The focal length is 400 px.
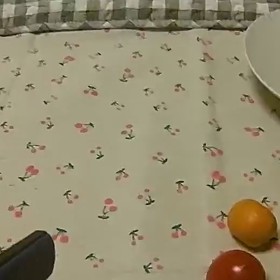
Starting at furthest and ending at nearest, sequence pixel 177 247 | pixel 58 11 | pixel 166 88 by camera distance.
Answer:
pixel 58 11, pixel 166 88, pixel 177 247

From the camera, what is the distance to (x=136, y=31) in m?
0.454

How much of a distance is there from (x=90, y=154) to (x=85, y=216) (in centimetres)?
6.2

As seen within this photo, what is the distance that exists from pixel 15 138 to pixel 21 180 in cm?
4.9

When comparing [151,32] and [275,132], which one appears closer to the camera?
[275,132]

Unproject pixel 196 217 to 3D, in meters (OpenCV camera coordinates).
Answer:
(0.040, 0.056, 0.284)

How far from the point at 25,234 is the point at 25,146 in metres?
0.090

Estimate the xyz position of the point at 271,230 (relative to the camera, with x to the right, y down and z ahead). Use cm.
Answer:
(8.7, 6.1, 25.2)

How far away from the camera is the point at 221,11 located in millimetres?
443

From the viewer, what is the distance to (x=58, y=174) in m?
0.321

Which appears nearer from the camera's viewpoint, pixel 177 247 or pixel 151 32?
pixel 177 247

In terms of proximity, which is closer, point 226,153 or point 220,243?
point 220,243

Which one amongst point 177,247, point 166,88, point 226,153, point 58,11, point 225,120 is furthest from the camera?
point 58,11

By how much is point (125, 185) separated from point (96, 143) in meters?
0.053

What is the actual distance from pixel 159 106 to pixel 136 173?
7.9 cm

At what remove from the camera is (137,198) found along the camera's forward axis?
29.8 centimetres

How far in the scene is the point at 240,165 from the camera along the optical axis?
1.036 ft

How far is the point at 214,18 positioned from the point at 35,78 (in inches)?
8.42

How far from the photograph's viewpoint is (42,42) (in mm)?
455

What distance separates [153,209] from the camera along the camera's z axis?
0.955 feet

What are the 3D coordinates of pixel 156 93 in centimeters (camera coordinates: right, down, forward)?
(1.5, -4.5, 38.0)

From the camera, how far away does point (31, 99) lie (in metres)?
0.386

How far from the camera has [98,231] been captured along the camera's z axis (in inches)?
11.06
